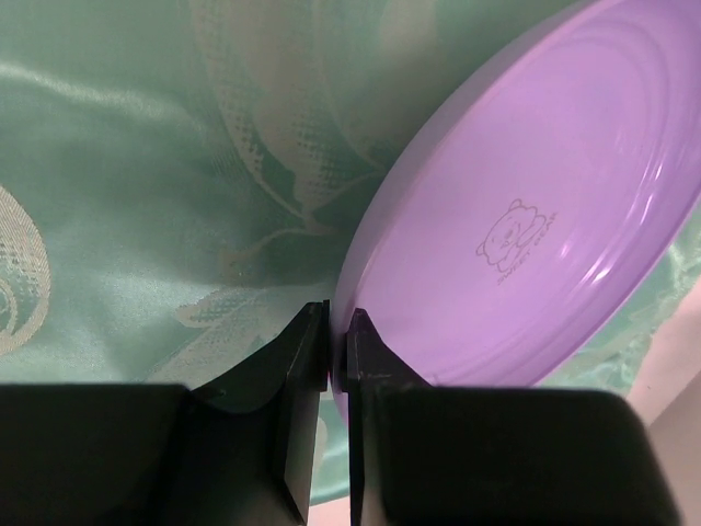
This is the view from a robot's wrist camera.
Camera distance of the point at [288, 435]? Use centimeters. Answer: 8.3 cm.
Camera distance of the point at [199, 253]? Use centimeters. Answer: 13.9 cm.
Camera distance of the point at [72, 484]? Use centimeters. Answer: 2.9 cm.
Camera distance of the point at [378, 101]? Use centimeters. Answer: 13.5 cm.
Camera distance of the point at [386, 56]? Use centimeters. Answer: 12.8 cm.
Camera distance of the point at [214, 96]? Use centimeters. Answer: 11.4 cm.
